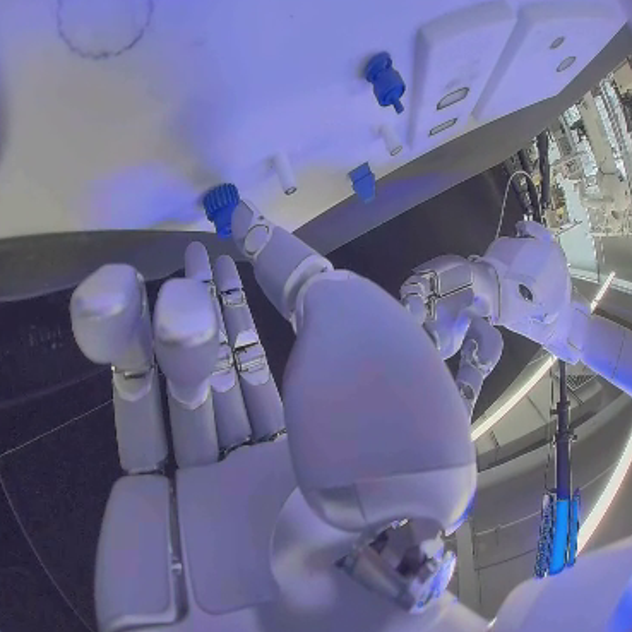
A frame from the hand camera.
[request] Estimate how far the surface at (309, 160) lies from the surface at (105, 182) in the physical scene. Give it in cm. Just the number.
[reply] 11.6
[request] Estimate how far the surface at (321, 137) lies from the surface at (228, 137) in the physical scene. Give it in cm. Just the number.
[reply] 5.8
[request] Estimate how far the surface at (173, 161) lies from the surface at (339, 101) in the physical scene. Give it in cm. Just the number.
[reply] 8.1
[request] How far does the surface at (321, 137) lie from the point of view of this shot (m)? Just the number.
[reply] 0.119
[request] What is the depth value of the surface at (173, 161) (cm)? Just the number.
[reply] 7.8
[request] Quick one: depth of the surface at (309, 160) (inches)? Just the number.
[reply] 5.4
